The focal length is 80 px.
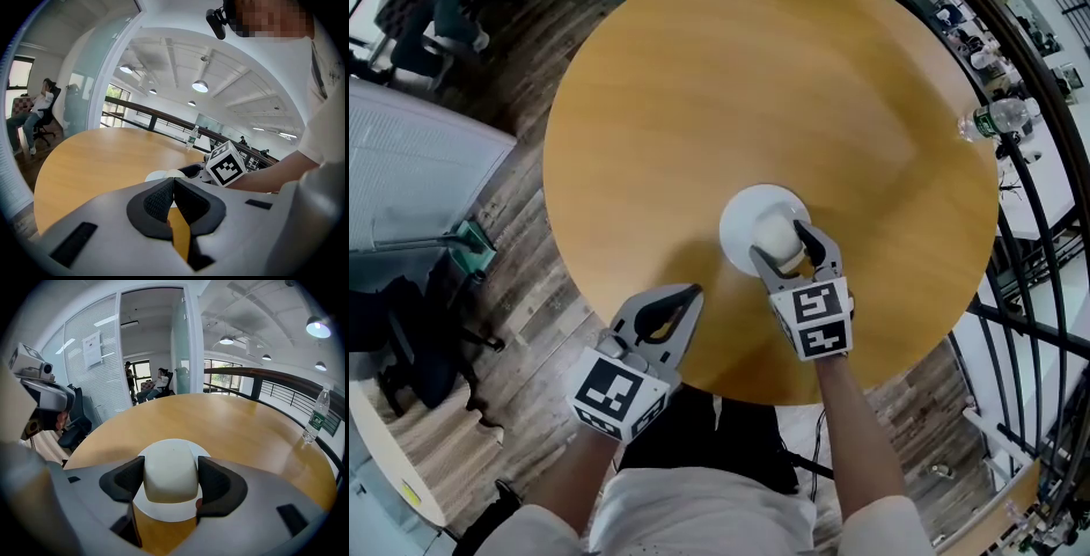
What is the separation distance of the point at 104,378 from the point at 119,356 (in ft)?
1.175

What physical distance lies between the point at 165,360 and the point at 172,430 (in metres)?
4.213

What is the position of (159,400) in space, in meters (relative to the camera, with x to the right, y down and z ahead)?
(-0.088, -0.113, 0.551)

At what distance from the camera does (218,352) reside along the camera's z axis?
3.193 meters

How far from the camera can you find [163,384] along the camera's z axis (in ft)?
6.844

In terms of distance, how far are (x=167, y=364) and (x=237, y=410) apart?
410.2 centimetres

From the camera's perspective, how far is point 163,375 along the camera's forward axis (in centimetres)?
212.0

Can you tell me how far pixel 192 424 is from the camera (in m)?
0.263

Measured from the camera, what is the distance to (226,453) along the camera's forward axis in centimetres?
15.2

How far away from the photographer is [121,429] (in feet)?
0.873

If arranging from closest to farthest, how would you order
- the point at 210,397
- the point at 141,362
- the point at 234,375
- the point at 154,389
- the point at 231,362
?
1. the point at 210,397
2. the point at 234,375
3. the point at 154,389
4. the point at 141,362
5. the point at 231,362

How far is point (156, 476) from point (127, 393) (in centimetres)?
119.5

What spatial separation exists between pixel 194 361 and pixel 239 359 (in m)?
5.339

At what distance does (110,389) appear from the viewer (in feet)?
3.146

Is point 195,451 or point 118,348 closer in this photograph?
point 195,451

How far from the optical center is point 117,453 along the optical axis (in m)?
0.171

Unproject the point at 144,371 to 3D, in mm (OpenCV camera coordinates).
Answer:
(-1410, -2283, 3708)

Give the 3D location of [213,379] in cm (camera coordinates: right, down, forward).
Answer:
(258.8, -226.1, 449.4)

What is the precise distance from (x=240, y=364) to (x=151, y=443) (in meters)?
6.901

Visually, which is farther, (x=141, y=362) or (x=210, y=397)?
(x=141, y=362)

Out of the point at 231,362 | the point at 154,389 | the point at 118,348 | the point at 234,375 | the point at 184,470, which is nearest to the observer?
the point at 184,470

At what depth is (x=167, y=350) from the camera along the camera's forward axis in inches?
124.22
